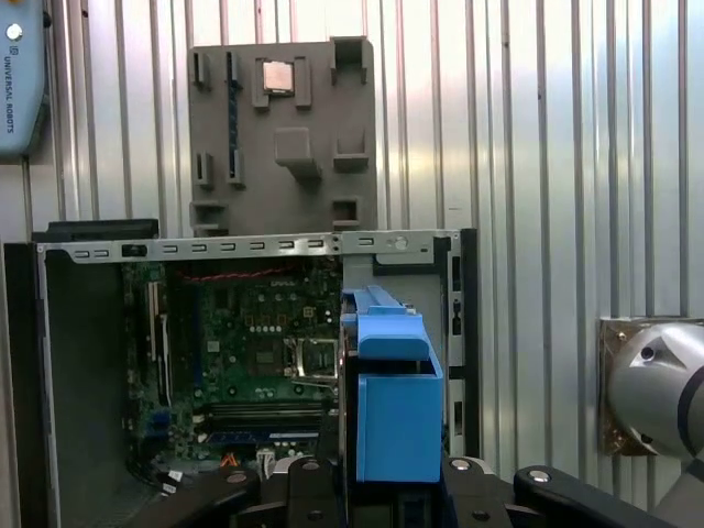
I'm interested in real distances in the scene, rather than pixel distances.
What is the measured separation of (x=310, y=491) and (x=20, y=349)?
1.106 feet

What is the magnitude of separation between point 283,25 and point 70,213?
328 mm

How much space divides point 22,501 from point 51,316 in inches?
5.69

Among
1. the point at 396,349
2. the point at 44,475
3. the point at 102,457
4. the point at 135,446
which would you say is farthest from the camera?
the point at 135,446

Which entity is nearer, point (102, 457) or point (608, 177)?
point (102, 457)

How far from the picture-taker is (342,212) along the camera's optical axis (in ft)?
1.548

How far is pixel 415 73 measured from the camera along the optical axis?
496 millimetres

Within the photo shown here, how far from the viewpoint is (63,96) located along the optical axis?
50.0 cm

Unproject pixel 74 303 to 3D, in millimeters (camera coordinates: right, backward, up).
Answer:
(-245, -385, -30)

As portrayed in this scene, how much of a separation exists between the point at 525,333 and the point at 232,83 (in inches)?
17.08

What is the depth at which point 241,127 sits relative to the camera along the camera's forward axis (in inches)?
19.32

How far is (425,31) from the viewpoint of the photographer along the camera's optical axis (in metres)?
0.494

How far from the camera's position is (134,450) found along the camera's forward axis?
480 mm

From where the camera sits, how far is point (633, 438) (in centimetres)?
49.2

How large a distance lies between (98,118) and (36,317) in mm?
273

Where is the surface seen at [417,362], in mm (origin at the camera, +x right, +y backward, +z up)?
(18, -114, -24)

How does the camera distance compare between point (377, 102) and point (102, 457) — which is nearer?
point (102, 457)

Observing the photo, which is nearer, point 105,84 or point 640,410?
point 640,410

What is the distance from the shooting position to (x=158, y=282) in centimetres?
48.4

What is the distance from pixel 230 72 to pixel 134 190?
0.175m

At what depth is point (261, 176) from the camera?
493 mm

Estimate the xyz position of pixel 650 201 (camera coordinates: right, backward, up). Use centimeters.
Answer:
(34.7, -49.8, 7.7)

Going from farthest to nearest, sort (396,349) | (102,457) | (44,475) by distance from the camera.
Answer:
(102,457) → (44,475) → (396,349)
